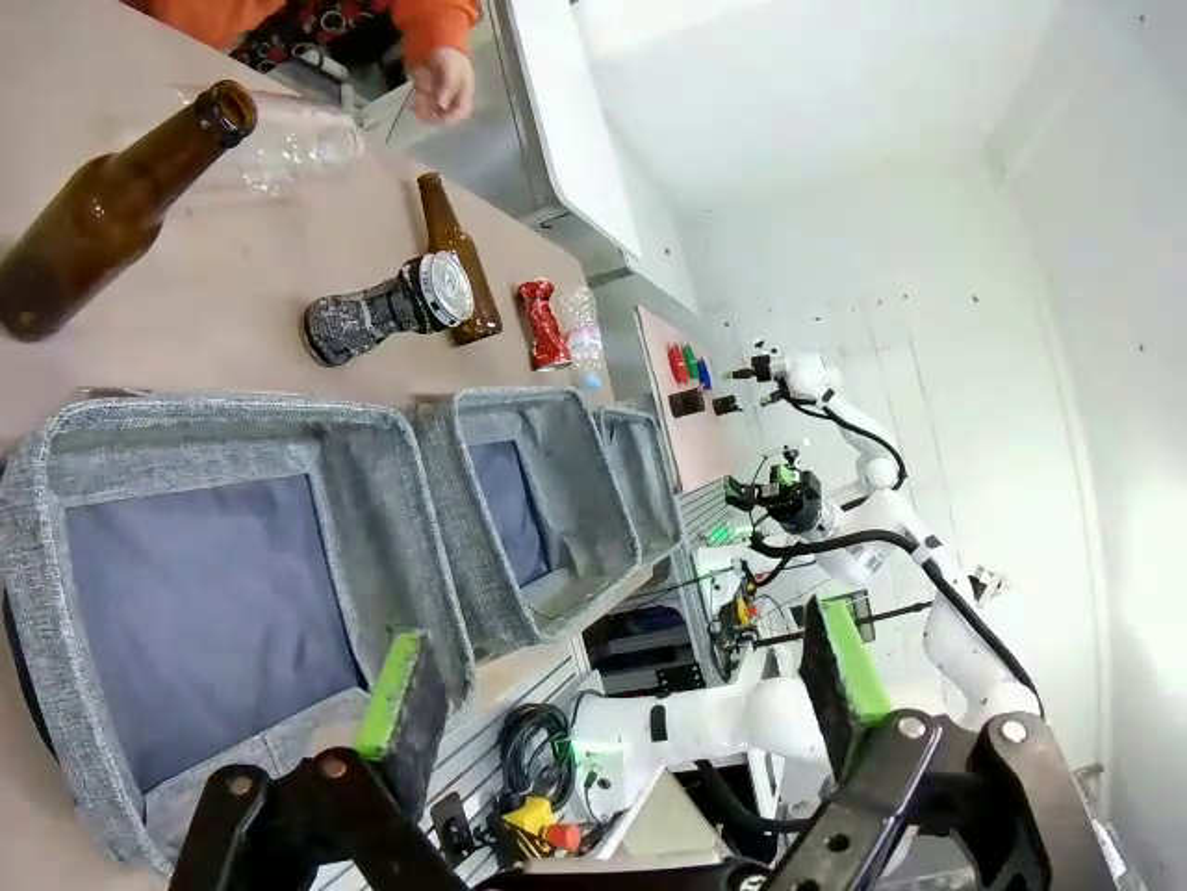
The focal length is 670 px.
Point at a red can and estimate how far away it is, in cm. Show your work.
Position in the image: (538, 322)
Edge pixels: (533, 280), (553, 369)
Size in pixels = sqrt((553 - 533)^2 + (369 - 280)^2) = 91 px
Real size ≈ 12.5 cm
Depth = focal length * real size / size in pixels = 670 * 12.5 / 91 = 92.0 cm
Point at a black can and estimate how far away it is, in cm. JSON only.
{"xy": [381, 314], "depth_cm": 47.6}
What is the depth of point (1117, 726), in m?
2.70
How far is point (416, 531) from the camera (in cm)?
46.6
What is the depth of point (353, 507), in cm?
47.3
